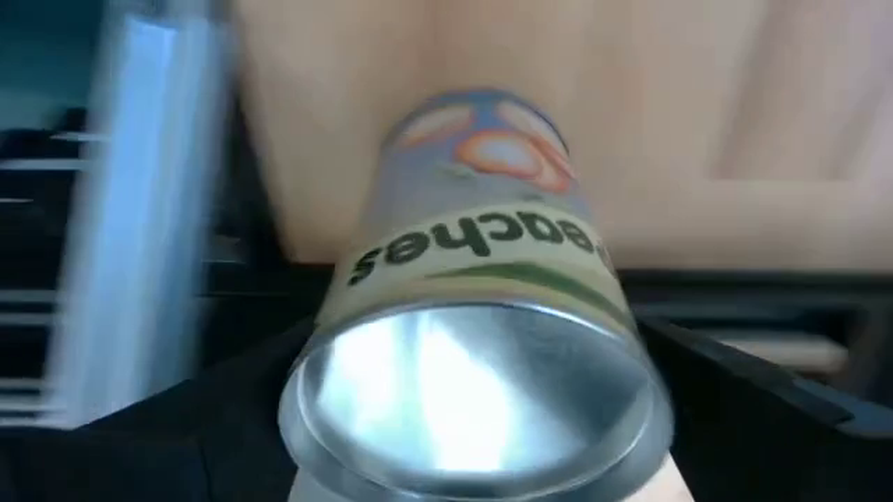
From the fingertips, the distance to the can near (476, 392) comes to 1.0 inches.
